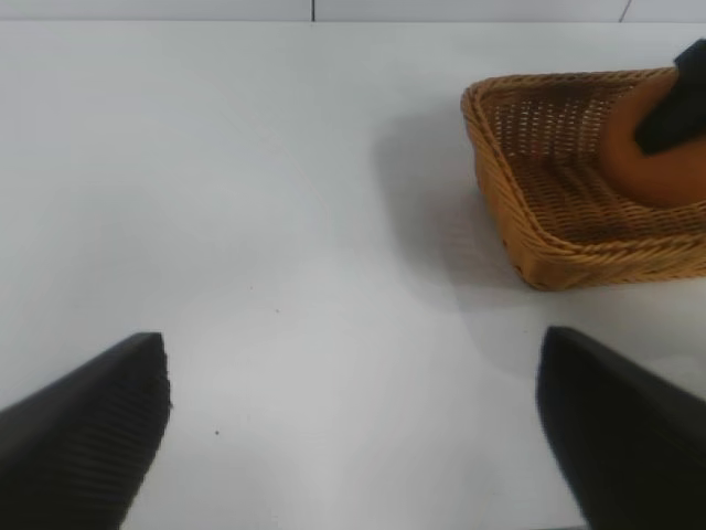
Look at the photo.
Which one's nearer, point column 407, row 298 or point column 289, row 36? Reply in plain English.
For point column 407, row 298 versus point column 289, row 36, closer to the camera is point column 407, row 298.
In the actual world, point column 289, row 274 is how far from point column 480, row 107? Roughly is fine. Reply in plain English.
Between point column 289, row 274 and point column 480, row 107, the distance is 201 millimetres.
How far back from the lens is point column 289, row 274? Roughly is fine. Reply in plain English.
Point column 289, row 274 appears at a camera distance of 448 millimetres.
For point column 237, row 409 and point column 111, row 400, whose distance to the camera is larger? Reply in plain English.
Seen from the camera, of point column 237, row 409 and point column 111, row 400 the further one is point column 237, row 409.
Who is nearer to the camera, point column 480, row 107 or point column 435, row 139? Reply in plain English.
Comparing point column 480, row 107 with point column 435, row 139, the nearer to the camera is point column 480, row 107.
If you stretched a string from point column 435, row 139 straight to point column 407, row 298, how long would it be? Roughly is fine. Reply in plain English.
Measured in 3D, the distance from point column 435, row 139 to point column 407, row 298 is 193 millimetres.
